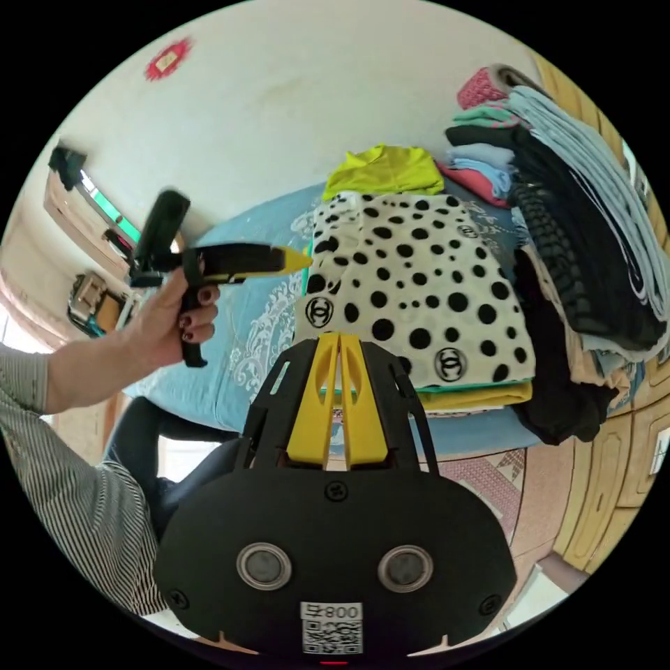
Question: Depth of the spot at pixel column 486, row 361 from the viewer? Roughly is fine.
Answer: 192 millimetres, roughly.

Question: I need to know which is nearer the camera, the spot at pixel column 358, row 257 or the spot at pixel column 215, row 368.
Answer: The spot at pixel column 358, row 257 is in front.

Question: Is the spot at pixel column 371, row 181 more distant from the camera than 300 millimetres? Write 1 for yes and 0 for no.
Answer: 1

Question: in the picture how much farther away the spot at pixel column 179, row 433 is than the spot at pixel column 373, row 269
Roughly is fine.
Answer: The spot at pixel column 179, row 433 is farther by 415 millimetres.

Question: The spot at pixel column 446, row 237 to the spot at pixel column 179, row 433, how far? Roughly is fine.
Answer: It comes to 1204 millimetres.

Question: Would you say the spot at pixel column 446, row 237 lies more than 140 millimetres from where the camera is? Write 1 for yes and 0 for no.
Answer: 1

